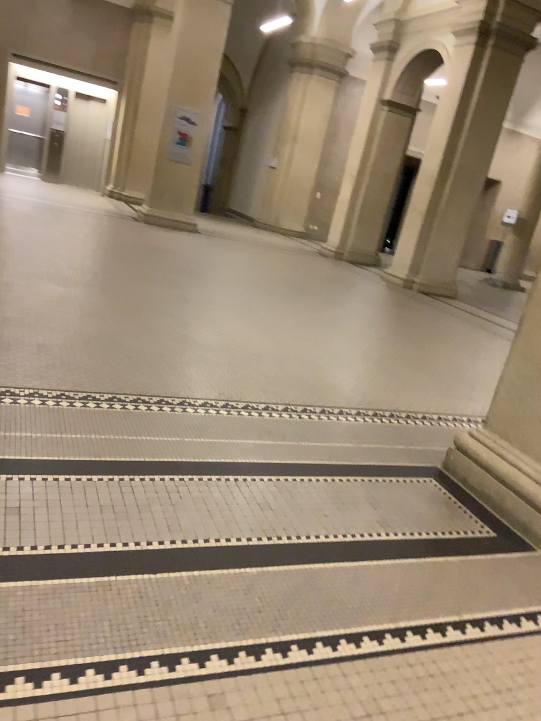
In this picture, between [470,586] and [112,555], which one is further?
[470,586]

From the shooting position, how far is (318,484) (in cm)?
271

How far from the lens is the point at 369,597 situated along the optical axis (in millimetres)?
1986

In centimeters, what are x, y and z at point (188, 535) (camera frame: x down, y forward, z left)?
(63, 209, 28)

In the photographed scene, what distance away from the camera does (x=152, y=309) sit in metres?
4.85

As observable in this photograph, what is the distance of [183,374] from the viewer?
366cm

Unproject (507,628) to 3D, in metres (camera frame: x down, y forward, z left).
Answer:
(0.90, 1.97, -0.78)

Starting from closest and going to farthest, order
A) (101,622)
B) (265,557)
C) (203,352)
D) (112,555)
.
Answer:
1. (101,622)
2. (112,555)
3. (265,557)
4. (203,352)

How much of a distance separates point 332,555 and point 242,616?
522mm

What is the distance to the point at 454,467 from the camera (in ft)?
10.0

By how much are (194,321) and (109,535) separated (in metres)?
2.97

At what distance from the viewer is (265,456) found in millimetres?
2850

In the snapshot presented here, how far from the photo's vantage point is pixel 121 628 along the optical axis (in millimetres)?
1609

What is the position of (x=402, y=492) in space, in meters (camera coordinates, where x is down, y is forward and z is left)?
(0.66, 2.81, -0.62)

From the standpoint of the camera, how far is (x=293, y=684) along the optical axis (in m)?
1.57

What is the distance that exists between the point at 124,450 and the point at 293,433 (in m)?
0.96

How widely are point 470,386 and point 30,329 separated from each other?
3328mm

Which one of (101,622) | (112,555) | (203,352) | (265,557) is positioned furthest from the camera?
(203,352)

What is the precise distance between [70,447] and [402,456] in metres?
1.72

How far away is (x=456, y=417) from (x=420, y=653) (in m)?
2.39

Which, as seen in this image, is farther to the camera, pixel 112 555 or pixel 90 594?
pixel 112 555

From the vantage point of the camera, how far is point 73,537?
6.31 ft

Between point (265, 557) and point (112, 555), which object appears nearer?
point (112, 555)
